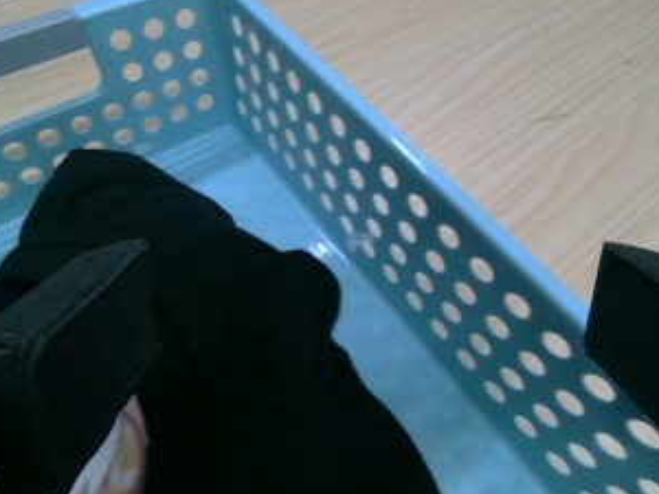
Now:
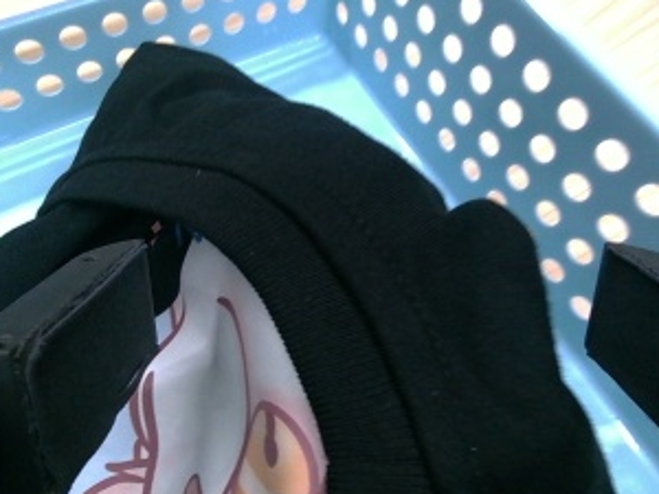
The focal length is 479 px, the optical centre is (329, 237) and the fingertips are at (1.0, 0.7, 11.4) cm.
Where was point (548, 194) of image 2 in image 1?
[394, 238]
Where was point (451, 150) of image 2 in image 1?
[331, 210]
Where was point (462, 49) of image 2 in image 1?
[317, 133]
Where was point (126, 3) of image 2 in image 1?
[56, 120]
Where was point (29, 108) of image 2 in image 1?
out of view
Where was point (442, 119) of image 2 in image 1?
[320, 186]
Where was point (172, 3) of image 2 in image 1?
[95, 116]
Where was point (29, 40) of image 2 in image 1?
out of view
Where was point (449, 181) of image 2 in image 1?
[334, 233]
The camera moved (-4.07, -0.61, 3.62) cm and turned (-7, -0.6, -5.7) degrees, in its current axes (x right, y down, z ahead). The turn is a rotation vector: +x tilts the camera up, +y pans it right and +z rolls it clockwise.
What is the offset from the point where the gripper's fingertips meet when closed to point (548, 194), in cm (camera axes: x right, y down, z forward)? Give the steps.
In image 1: (394, 238)
Lens distortion: small
Corrected for the turn = (394, 238) rotated by (7, 0.6, 5.7) degrees = (402, 186)
Disparity in x = 402 − 548 = -146 px
Pixels from centre = 402 − 329 = 73 px
Depth = (focal length × move right − pixels from centre × move ahead) / disparity = (479 × (-4.07) − 73 × 3.62) / (-146) = (-1949.53 − 264.26) / (-146) = -2213.79 / (-146) = 15.2 cm
Right of the camera = (x − centre x) × depth / focal length = (548 − 329) × 15.2 / 479 = 6.9 cm
Down from the camera = (y − centre y) × depth / focal length = (194 − 237) × 15.2 / 479 = -1.4 cm
From the fingertips = (right, down, depth) − fingertips = (6.9, -1.4, 15.2) − (1.0, 0.7, 11.4) = (5.9, -2.1, 3.8) cm
Would the fingertips close on that exact spot? no
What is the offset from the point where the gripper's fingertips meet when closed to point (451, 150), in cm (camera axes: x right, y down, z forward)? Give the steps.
In image 1: (331, 210)
Lens distortion: small
Corrected for the turn = (331, 210) rotated by (7, 0.6, 5.7) degrees = (342, 151)
Disparity in x = 342 − 451 = -109 px
Pixels from centre = 342 − 329 = 13 px
Depth = (focal length × move right − pixels from centre × move ahead) / disparity = (479 × (-4.07) − 13 × 3.62) / (-109) = (-1949.53 − 47.06) / (-109) = -1996.59 / (-109) = 18.3 cm
Right of the camera = (x − centre x) × depth / focal length = (451 − 329) × 18.3 / 479 = 4.7 cm
Down from the camera = (y − centre y) × depth / focal length = (150 − 237) × 18.3 / 479 = -3.3 cm
From the fingertips = (right, down, depth) − fingertips = (4.7, -3.3, 18.3) − (1.0, 0.7, 11.4) = (3.7, -4.0, 6.9) cm
Would the fingertips close on that exact spot? no
